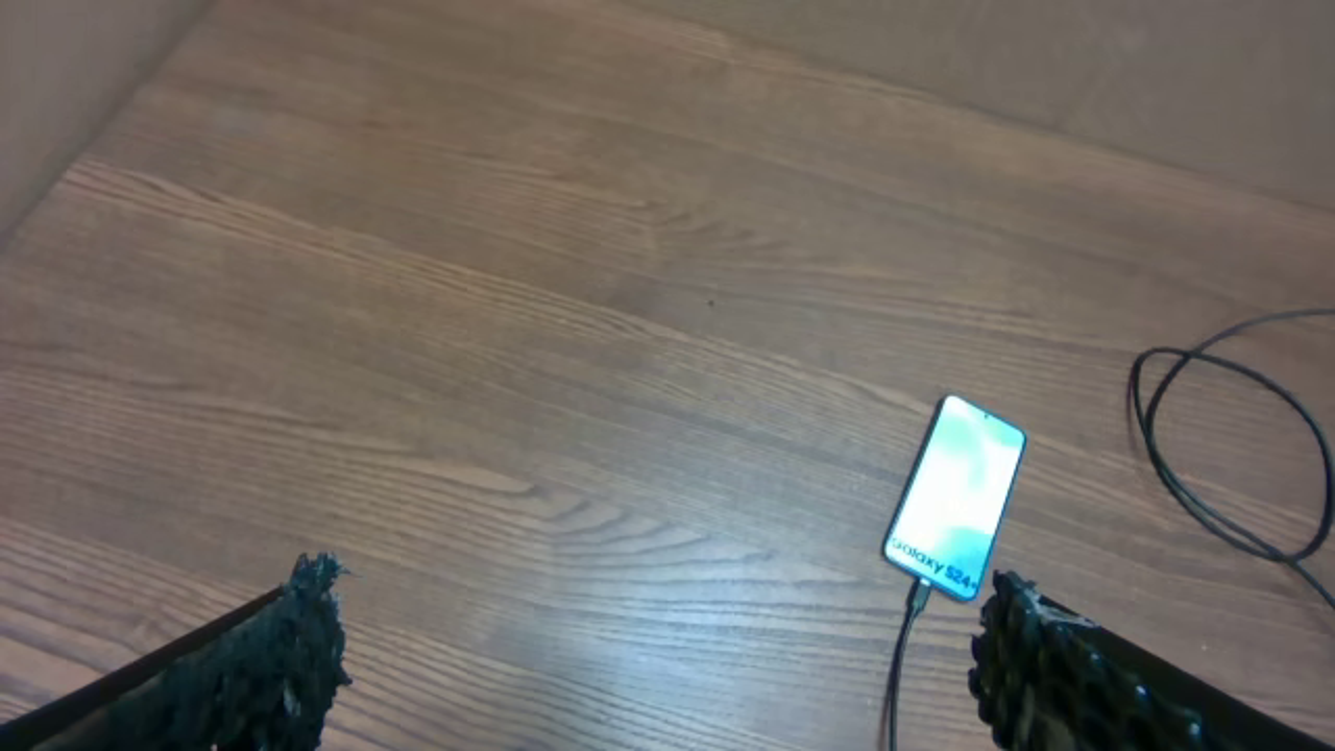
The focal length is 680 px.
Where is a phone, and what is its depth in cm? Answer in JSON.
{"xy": [966, 468], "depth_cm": 55.1}
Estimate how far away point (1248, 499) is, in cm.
57.8
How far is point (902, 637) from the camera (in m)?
0.490
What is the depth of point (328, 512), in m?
0.477
